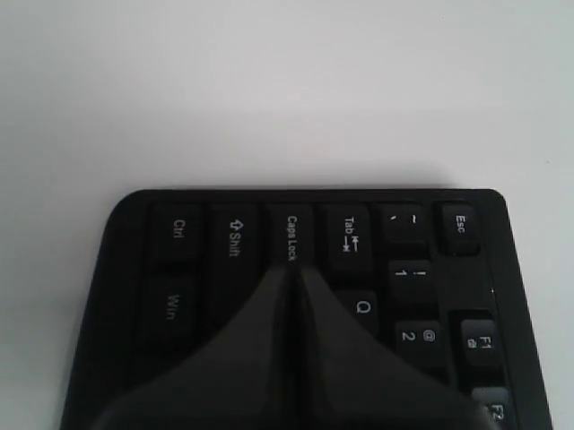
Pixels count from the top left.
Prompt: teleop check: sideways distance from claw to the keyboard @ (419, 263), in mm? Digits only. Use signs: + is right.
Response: 42

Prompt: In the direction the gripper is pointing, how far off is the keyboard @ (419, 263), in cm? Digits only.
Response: 2.6

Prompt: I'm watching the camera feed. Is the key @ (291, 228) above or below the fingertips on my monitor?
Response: Above.

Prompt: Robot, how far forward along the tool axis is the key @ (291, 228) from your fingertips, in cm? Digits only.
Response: 3.2

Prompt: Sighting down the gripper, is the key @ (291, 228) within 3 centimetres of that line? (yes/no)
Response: Yes.

